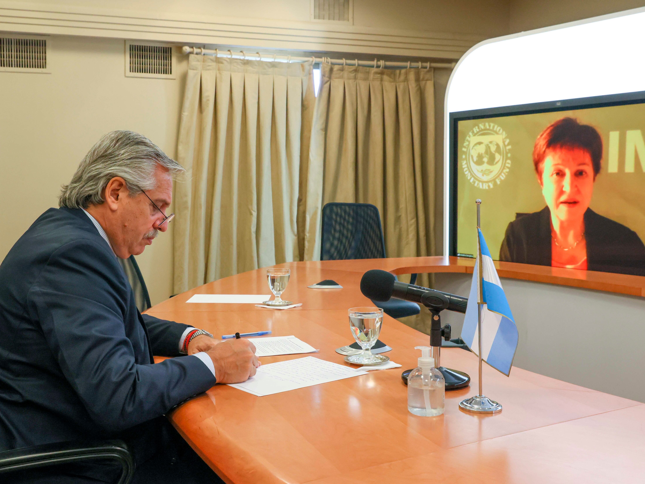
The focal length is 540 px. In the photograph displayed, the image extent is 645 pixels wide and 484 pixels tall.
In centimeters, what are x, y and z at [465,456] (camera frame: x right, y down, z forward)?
(21, 32, 79)

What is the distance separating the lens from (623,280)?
106 inches

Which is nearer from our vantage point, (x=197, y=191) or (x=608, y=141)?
(x=608, y=141)

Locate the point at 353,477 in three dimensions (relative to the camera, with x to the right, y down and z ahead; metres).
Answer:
(0.04, 0.32, 0.73)

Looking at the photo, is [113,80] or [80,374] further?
[113,80]

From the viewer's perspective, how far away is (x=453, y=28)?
453 cm

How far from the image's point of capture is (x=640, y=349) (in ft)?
8.05

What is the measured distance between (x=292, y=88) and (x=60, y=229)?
3.32 meters

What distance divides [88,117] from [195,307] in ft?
8.79

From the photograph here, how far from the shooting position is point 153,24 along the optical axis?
3909mm

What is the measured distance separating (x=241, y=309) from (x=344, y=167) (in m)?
2.65

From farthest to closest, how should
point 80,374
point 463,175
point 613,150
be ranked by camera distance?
point 463,175 > point 613,150 > point 80,374

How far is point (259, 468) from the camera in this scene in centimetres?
76

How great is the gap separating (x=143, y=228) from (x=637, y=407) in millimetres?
1093

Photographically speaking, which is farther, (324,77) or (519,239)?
(324,77)

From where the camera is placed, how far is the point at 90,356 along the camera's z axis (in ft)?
3.16

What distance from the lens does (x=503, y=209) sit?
359 centimetres

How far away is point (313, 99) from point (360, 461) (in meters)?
3.77

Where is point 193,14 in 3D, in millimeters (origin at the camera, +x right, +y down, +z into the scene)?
(-946, -1666, 3983)

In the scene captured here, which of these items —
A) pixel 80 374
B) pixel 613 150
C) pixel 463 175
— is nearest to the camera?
pixel 80 374

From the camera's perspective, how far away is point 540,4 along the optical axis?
429 centimetres

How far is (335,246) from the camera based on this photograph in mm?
3589

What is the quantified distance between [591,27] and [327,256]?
211 cm
